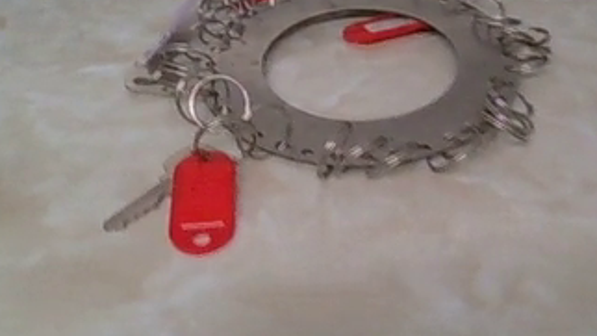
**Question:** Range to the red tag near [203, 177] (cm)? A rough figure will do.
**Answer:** 26 cm

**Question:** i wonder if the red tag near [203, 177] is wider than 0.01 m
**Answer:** Yes

